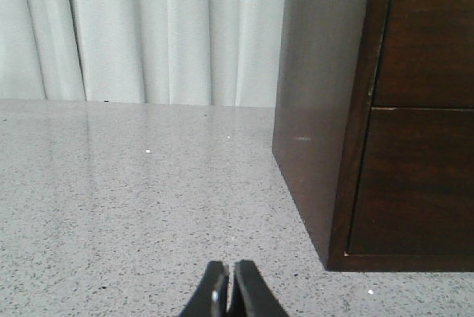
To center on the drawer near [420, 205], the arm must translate right.
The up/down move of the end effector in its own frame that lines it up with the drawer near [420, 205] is 3.6 cm down.
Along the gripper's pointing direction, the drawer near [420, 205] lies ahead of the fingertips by 13.7 cm.
